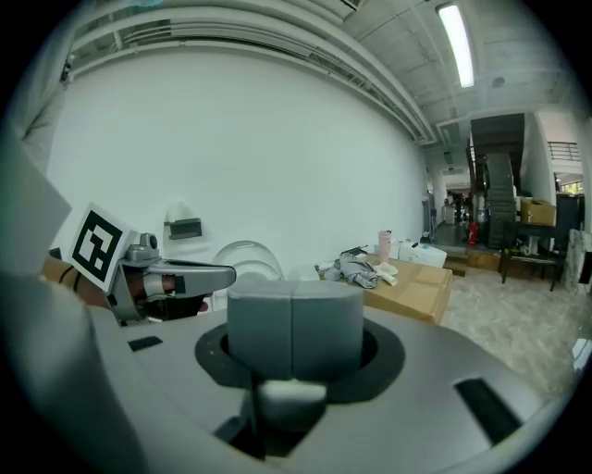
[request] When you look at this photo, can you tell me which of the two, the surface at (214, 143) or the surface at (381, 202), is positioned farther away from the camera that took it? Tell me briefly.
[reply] Farther: the surface at (381, 202)
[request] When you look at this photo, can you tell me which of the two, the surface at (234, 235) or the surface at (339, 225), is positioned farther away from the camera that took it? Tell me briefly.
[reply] Farther: the surface at (339, 225)
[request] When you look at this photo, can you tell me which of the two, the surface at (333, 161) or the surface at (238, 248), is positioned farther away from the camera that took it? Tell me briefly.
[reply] Farther: the surface at (333, 161)
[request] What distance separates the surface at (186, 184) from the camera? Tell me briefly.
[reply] Roughly 62.3 cm from the viewpoint.
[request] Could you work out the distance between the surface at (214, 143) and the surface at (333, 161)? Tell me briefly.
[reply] 93.2 cm or so.
